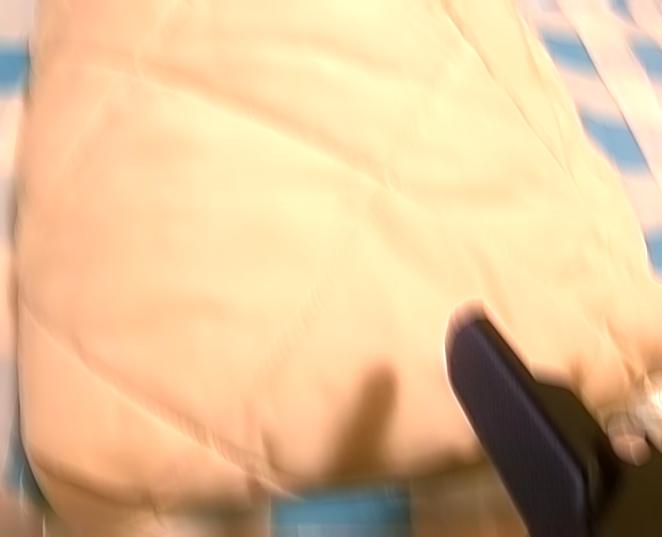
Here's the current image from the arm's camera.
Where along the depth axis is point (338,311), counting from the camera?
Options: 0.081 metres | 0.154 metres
0.154 metres
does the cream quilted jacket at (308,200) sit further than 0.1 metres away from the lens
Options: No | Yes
Yes
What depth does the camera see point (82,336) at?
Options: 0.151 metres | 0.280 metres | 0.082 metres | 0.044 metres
0.151 metres
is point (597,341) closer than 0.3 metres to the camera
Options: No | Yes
Yes
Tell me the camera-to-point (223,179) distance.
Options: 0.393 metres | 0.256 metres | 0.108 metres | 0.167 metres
0.167 metres
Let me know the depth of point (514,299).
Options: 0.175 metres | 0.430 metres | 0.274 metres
0.175 metres
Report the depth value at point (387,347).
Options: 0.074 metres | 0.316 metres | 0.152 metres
0.152 metres
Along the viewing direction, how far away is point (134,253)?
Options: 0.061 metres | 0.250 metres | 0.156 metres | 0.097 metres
0.156 metres
